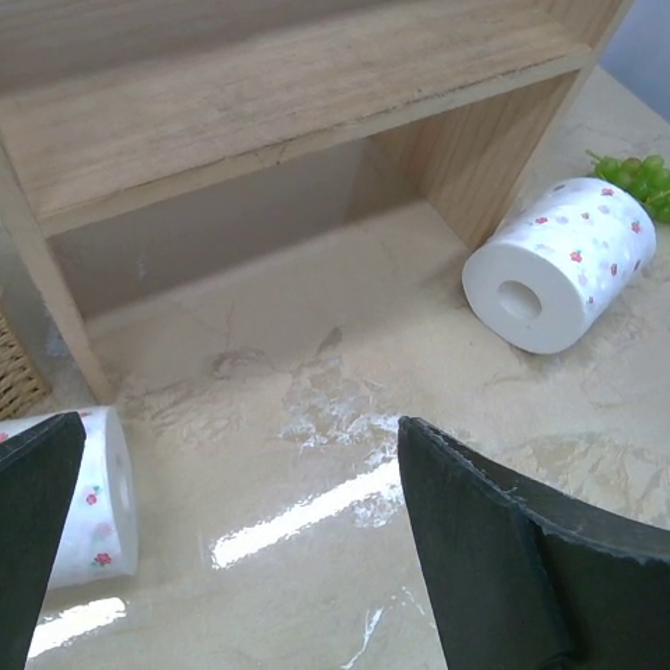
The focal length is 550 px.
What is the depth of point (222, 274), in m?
0.516
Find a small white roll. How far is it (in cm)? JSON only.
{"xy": [540, 282], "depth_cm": 42.6}
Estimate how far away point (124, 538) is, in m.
0.335
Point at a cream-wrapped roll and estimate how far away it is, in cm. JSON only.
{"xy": [99, 538], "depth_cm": 30.7}
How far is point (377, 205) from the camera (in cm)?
57.2
